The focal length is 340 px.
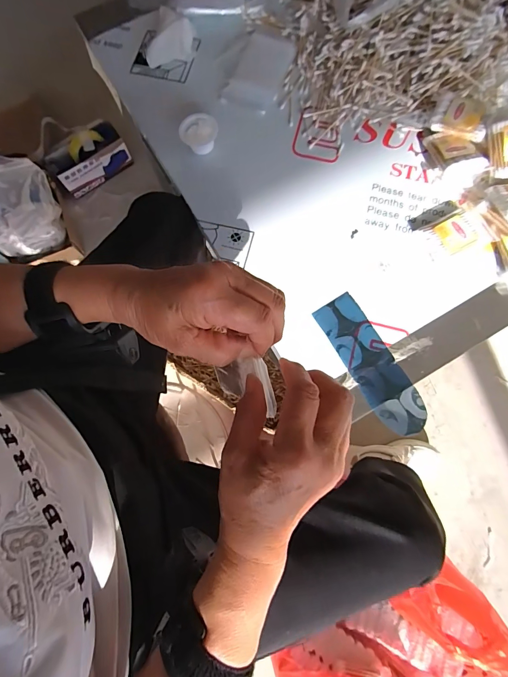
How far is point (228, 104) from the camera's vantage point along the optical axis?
0.53m

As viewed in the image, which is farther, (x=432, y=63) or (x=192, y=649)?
(x=432, y=63)

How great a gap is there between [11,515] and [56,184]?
1.02 meters

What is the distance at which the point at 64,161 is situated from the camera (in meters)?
0.93

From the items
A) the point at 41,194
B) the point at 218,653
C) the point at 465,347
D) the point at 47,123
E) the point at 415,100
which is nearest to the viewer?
the point at 218,653

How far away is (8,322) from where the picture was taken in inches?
9.83

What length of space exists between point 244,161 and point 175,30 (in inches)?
8.45

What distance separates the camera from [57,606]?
0.513ft

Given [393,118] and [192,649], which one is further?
[393,118]

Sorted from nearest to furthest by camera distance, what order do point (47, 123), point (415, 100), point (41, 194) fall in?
point (415, 100)
point (41, 194)
point (47, 123)

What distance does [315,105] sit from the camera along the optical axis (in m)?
0.52

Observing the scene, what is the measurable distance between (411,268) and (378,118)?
0.24 meters

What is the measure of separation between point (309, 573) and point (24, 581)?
0.29 m

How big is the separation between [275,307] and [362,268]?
27.6 centimetres

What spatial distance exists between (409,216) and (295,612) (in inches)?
19.73

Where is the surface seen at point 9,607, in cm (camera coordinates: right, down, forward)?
(-10.2, 11.3, 14.2)

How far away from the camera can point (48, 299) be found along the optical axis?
249mm

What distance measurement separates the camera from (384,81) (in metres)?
0.50

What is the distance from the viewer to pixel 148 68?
1.777 ft

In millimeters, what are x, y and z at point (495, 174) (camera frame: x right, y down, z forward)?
(325, -220, 458)

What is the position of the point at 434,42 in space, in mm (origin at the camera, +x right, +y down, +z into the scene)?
(245, -403, 464)

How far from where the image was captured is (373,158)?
1.646ft

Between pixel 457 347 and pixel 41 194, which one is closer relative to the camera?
pixel 457 347
